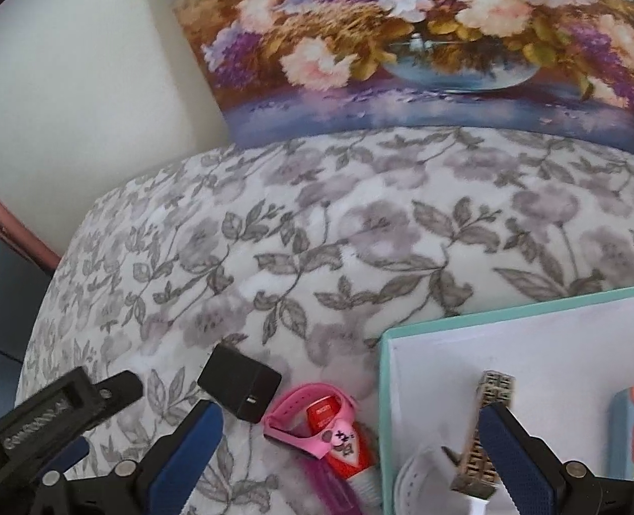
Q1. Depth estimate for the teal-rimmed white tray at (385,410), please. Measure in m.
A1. 0.15 m or so.

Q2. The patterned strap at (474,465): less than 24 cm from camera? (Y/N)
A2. Y

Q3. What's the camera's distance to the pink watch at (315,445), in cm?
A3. Depth: 15 cm.

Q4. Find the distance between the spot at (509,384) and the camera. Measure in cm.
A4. Roughly 14 cm from the viewpoint.

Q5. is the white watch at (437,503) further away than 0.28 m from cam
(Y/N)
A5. N

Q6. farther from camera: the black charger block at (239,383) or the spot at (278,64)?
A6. That's the spot at (278,64).

